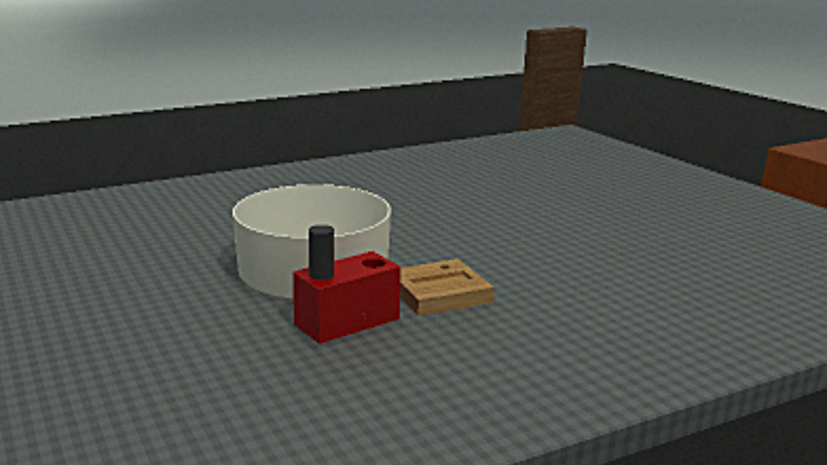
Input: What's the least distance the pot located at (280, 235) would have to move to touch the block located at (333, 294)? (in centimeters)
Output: 2.2
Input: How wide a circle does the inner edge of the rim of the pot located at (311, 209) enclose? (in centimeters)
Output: 15.2
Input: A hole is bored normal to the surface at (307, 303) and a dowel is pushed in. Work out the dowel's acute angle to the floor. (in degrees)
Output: 0
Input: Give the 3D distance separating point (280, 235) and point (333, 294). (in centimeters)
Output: 9.8
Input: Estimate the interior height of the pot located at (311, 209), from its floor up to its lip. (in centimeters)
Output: 5.9
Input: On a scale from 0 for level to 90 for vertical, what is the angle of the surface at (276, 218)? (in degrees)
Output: 88
